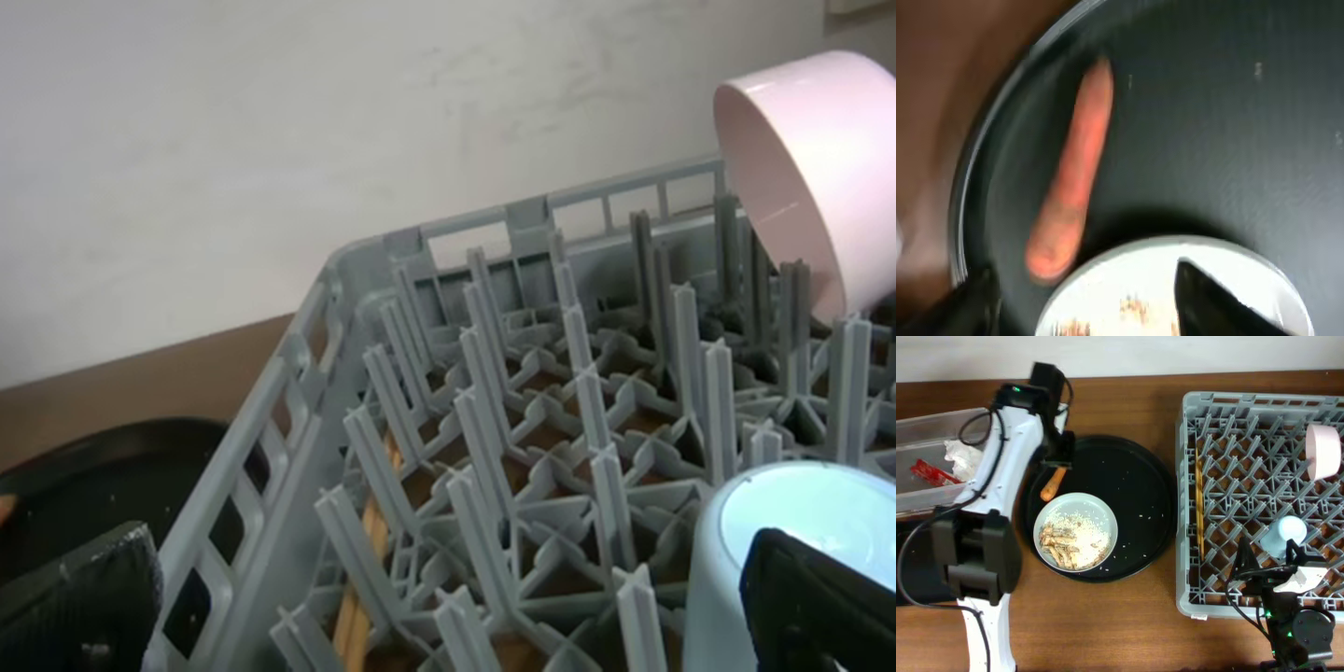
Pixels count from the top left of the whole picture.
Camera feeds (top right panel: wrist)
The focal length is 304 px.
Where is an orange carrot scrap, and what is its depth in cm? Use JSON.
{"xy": [1074, 168], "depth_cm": 17.0}
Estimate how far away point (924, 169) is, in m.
0.200
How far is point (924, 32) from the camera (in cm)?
17.6
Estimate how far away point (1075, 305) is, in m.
0.213
